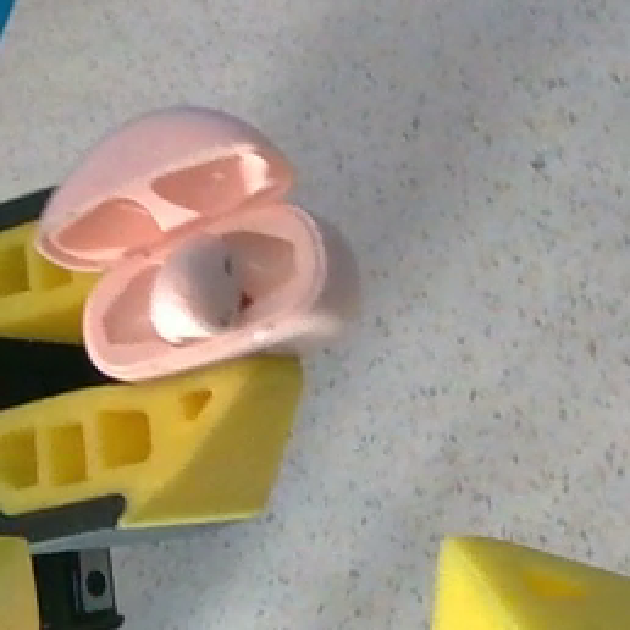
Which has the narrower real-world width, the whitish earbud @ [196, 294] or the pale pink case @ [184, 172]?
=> whitish earbud
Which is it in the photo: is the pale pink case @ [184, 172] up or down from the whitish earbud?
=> up
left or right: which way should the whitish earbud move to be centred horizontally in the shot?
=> right
